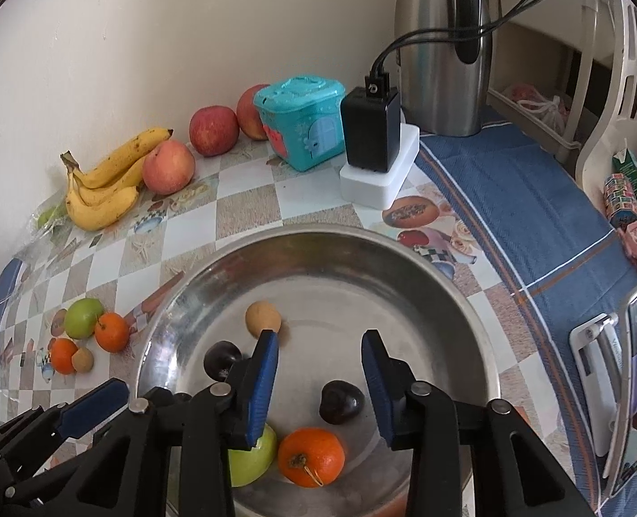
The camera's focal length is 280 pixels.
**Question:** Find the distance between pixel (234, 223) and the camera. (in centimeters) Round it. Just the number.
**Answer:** 26

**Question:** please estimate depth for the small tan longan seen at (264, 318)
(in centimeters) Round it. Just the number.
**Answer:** 18

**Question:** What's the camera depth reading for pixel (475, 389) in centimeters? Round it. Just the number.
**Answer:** 12

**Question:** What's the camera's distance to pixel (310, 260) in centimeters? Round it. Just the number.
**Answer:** 20

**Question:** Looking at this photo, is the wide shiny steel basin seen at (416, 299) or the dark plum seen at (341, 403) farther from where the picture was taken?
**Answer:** wide shiny steel basin

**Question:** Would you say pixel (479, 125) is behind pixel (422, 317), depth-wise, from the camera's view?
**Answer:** Yes

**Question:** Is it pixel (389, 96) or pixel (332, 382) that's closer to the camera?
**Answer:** pixel (332, 382)

